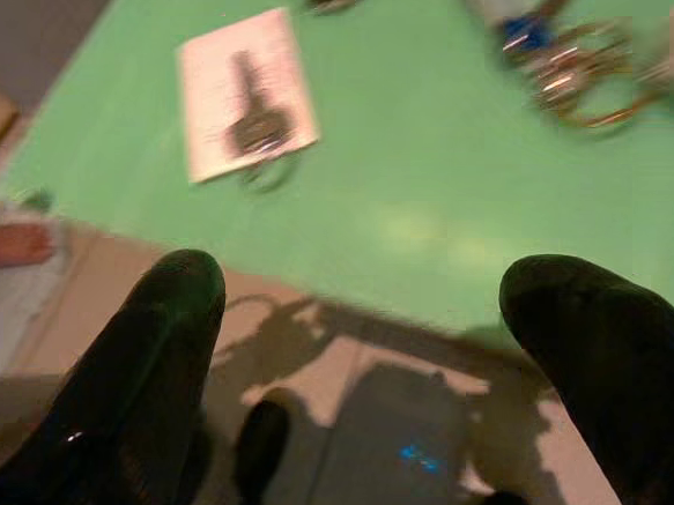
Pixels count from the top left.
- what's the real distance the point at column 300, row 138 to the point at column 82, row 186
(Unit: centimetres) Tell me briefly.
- Just about 10.6 cm.
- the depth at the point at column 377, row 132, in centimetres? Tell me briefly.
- About 18.6 cm.
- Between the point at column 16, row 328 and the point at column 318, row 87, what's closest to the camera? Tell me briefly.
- Should be the point at column 318, row 87.
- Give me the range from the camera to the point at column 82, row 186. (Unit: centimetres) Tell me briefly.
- Approximately 21.2 cm.
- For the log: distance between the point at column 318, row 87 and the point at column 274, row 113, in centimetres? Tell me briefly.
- ~2.5 cm
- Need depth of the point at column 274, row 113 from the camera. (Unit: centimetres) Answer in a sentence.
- It's roughly 19.5 cm from the lens.
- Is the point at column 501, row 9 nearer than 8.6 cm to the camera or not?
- No
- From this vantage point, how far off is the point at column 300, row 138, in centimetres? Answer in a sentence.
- The camera is 18.5 cm from the point at column 300, row 138.
